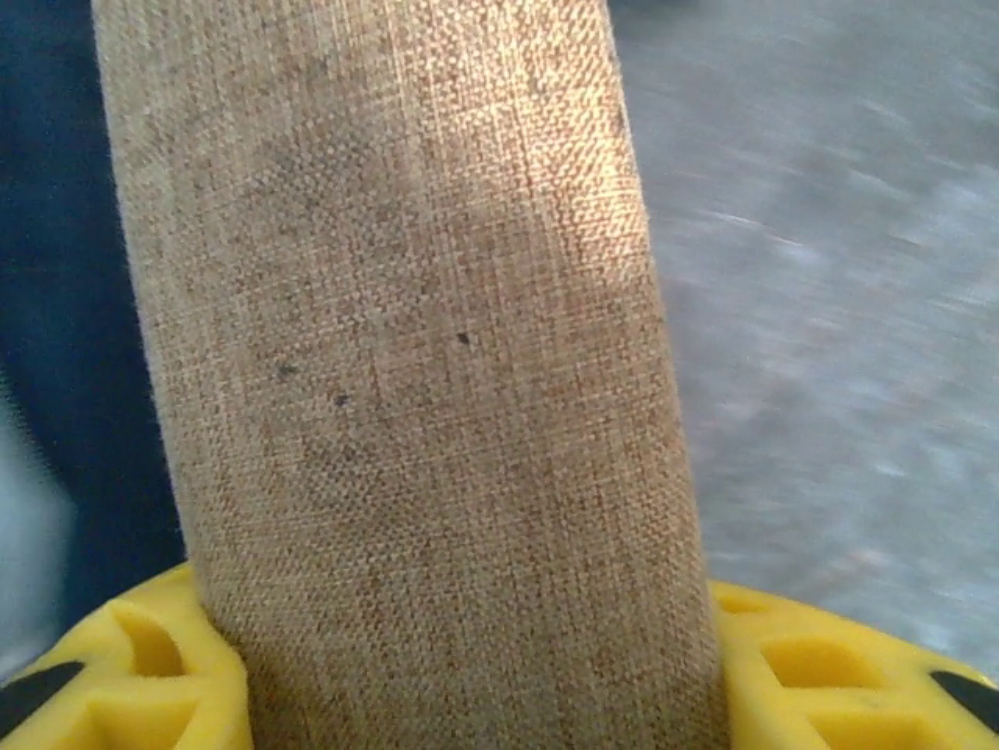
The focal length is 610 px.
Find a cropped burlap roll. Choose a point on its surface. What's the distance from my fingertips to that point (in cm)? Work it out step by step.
Where the fingertips would meet: at (508, 599), depth: about 9.3 cm
Cropped burlap roll: at (408, 360), depth: about 6.3 cm
Ahead = object depth - fingertip depth = 6.3 - 9.3 = -3.0 cm
Right of the fingertips: about -1.0 cm
Down from the fingertips: about -3.6 cm
Distance = sqrt(ahead^2 + right^2 + down^2) = sqrt((-3.0)^2 + (-1.0)^2 + (-3.6)^2) = 4.8 cm
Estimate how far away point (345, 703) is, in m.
0.066
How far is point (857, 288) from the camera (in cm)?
16.7
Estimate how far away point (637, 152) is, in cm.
19.3
